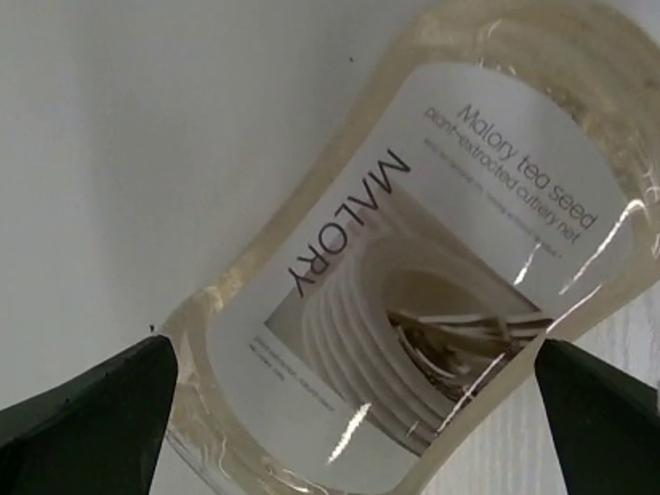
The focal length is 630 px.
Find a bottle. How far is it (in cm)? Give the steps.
Position in the image: (507, 186)
Edges: (358, 101), (586, 329)
Size in the image = √((586 - 358)² + (329 - 101)²) = 322 px
Physical size ≈ 8.1 cm
Depth = focal length × physical size / size in the image = 630 × 8.1 / 322 = 15.8 cm
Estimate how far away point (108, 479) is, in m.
0.109
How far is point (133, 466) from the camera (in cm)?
12.1
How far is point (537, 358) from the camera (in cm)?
15.7
